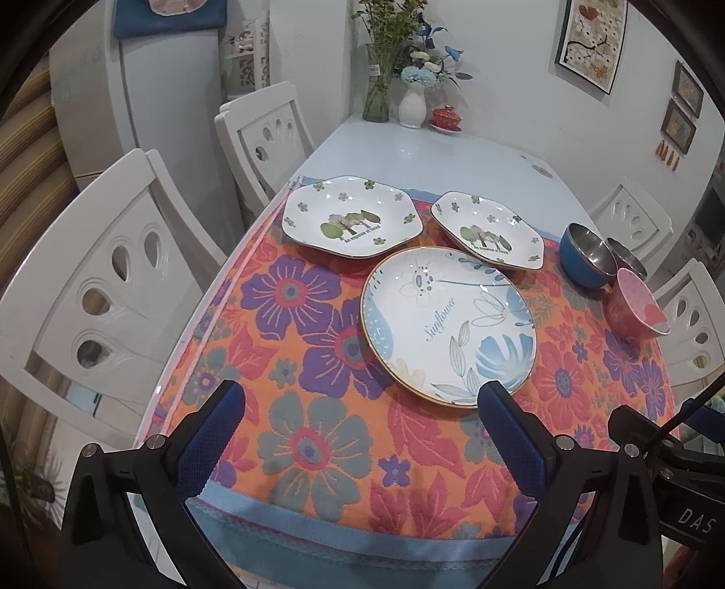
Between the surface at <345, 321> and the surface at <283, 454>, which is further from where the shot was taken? The surface at <345, 321>.
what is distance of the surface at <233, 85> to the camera Around 77.5 centimeters.
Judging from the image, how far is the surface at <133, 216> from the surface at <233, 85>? Around 92.5 centimeters.
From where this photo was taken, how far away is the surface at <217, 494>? Around 16.8 centimeters.
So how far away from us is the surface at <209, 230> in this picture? Around 111.7 centimeters.
